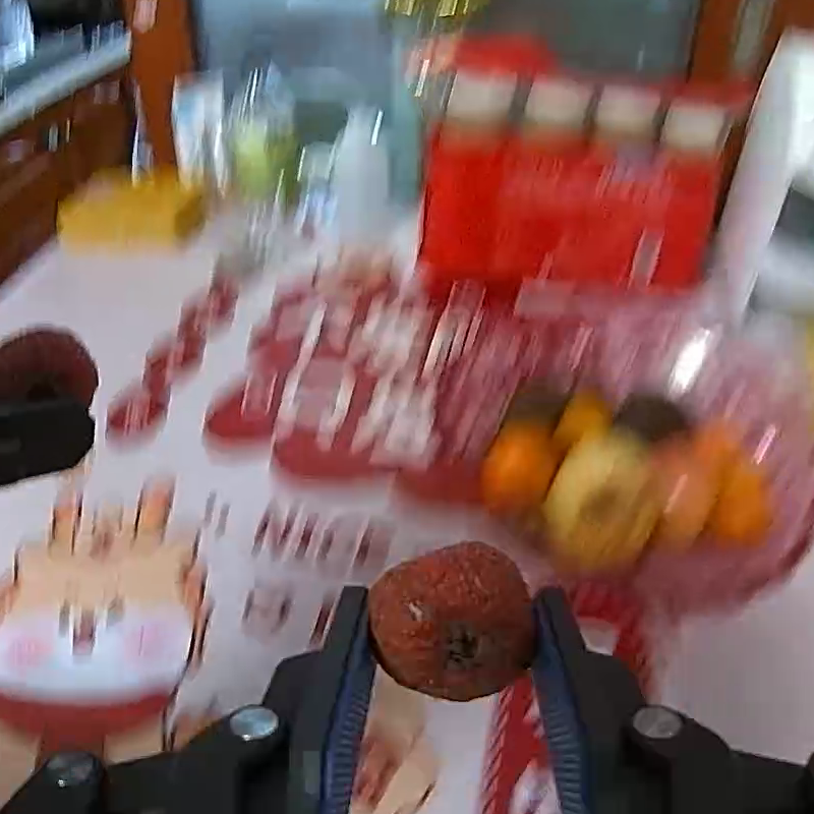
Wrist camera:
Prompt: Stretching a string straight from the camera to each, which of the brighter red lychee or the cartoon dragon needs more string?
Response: the cartoon dragon

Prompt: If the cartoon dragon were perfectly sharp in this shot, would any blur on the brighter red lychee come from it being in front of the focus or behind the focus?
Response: in front of the focus

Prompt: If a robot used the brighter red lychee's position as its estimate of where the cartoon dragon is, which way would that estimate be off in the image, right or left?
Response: right

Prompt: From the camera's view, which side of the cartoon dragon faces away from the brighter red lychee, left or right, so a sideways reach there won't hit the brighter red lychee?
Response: left

